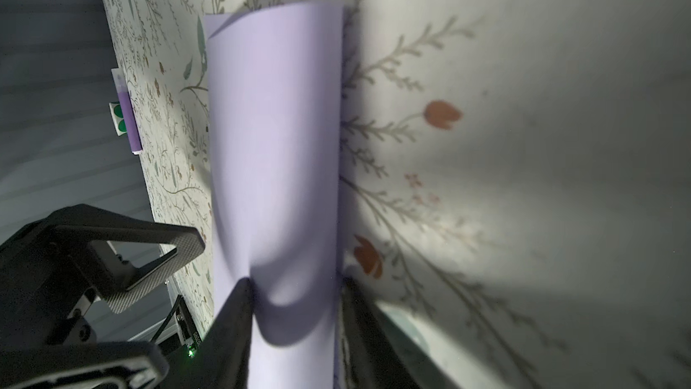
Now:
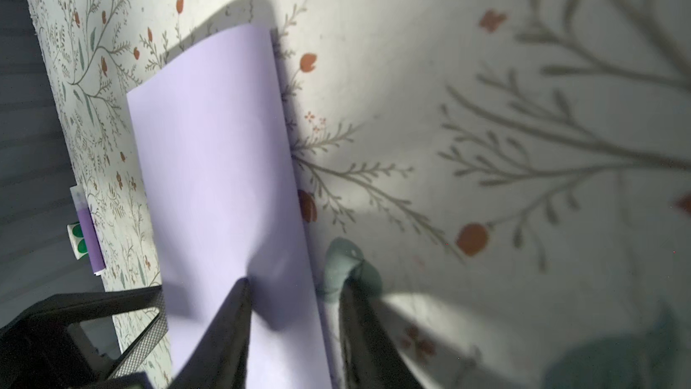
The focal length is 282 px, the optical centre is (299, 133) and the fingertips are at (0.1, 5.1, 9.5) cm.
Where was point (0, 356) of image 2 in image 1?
[28, 261]
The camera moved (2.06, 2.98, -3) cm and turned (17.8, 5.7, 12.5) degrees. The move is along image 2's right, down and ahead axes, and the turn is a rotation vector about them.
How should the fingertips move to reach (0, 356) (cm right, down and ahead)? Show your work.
In image 1: (28, 261)
Lens distortion: small
Without the rotation = (28, 261) rotated by (-17.8, -5.7, -12.5) degrees = (-67, 511)
Parallax in y = 511 − 356 = 155 px
Pixels from centre = 511 − 133 = 378 px
Depth = (focal length × move down − pixels from centre × move ahead) / parallax = (282 × 2.98 − 378 × (-3)) / 155 = (840.36 − (-1134)) / 155 = 1974.36 / 155 = 12.7 cm
Right of the camera ≈ -13.5 cm
Down from the camera ≈ 9.5 cm
From the fingertips = (right, down, depth) − fingertips = (-13.5, 9.5, 12.7) − (0.1, 5.1, 9.5) = (-13.6, 4.4, 3.2) cm
Would closing now pinch that exact spot? no
